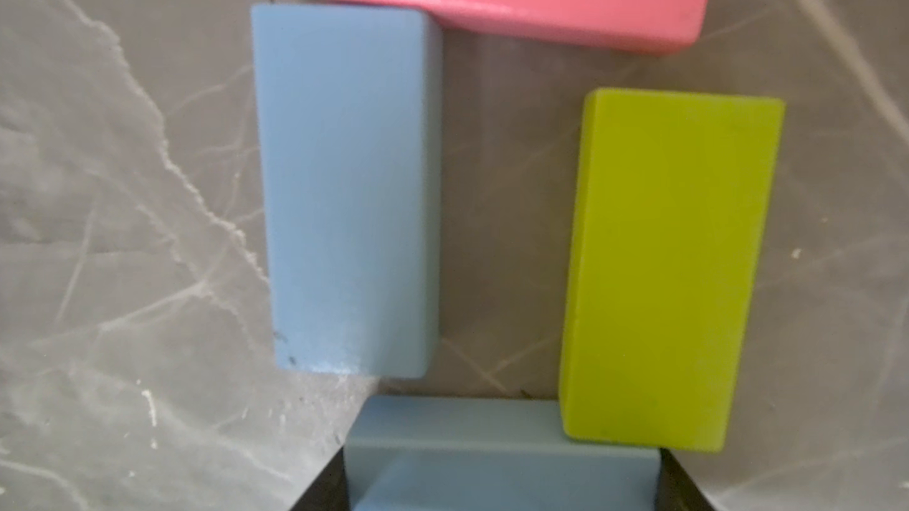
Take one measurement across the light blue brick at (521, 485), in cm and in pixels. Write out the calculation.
Real size ≈ 5.8 cm
Opposite edges: (347, 479), (656, 491)
Size in pixels = sqrt((656 - 347)^2 + (491 - 479)^2) = 309 px
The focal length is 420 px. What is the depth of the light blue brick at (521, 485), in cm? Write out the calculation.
Distance = focal length * real size / size in pixels = 420 * 5.8 / 309 = 7.9 cm
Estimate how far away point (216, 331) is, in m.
0.092
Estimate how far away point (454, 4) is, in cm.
6.4
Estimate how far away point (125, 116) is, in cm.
8.3
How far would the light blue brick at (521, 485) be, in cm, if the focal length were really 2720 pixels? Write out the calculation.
Distance = focal length * real size / size in pixels = 2720 * 5.8 / 309 = 51.1 cm
